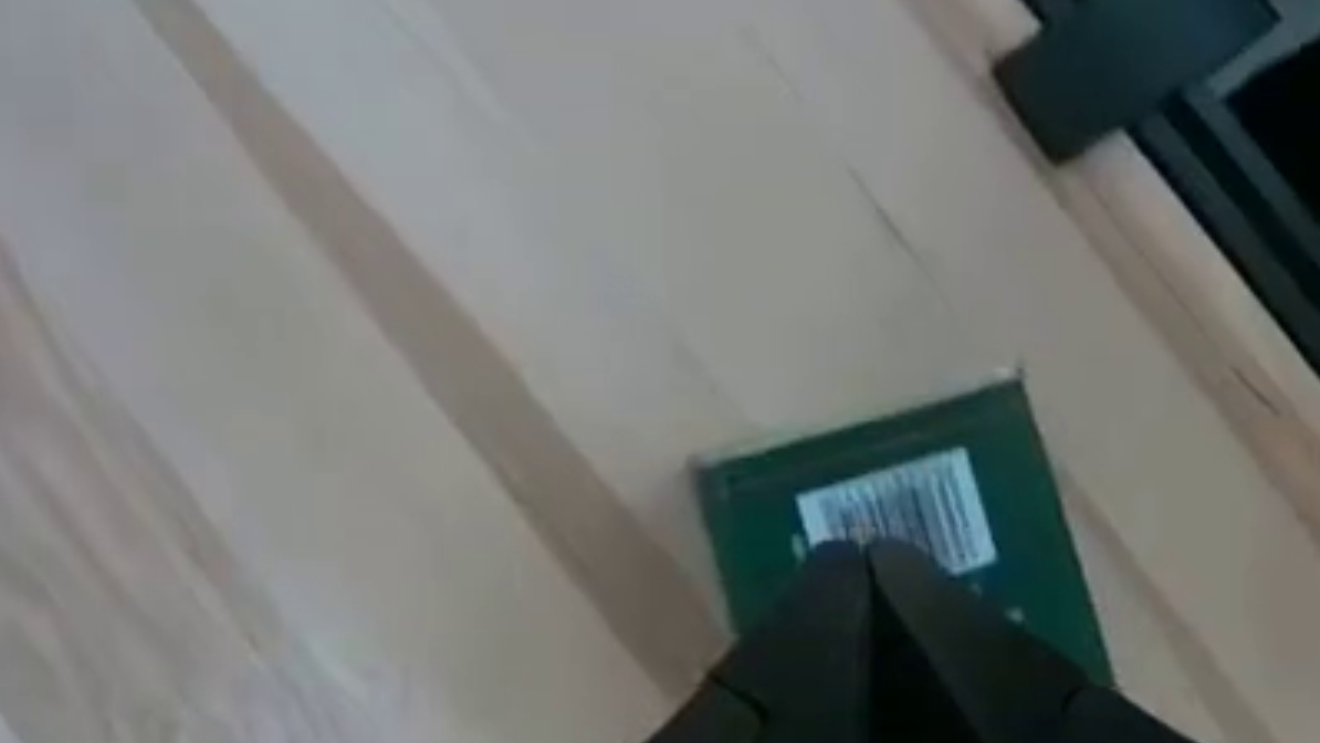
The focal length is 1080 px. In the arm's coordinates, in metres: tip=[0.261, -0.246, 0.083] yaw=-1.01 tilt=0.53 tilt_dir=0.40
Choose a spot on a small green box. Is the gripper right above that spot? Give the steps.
Small green box: pixel (926, 475)
Where the gripper would land: (789, 578)
Offset right in the image ≈ 0.018 m
Offset up in the image ≈ 0.016 m
Image right, in the arm's axes = (cos(yaw), sin(yaw)) = (cos(-1.01), sin(-1.01)) = (0.532, -0.847)
Image up, in the arm's axes = (-sin(yaw), cos(yaw)) = (0.847, 0.532)
Move = offset right × image right + offset up × image up = 0.018 × (0.532, -0.847) + 0.016 × (0.847, 0.532) = (0.023, -0.007) m
New position = tip + move = (0.261, -0.246) + (0.023, -0.007) = (0.284, -0.253) m
Length of the move = √(0.023² + (-0.007)²) = 0.024 m
Lined up (within 0.02 m)? 0.024 ≥ 0.02, so no
